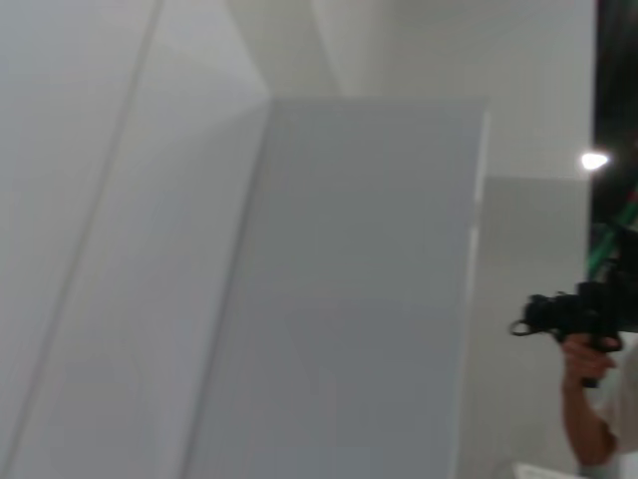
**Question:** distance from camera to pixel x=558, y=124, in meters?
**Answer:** 2.218m.

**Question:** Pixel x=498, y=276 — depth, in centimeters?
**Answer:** 206.8cm.

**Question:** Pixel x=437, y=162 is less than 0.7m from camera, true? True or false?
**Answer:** False.

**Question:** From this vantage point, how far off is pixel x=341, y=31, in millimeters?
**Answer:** 1892mm.

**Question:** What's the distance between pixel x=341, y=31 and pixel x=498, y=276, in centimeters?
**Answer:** 95.9cm.

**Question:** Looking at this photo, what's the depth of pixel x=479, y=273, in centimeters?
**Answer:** 208.2cm.

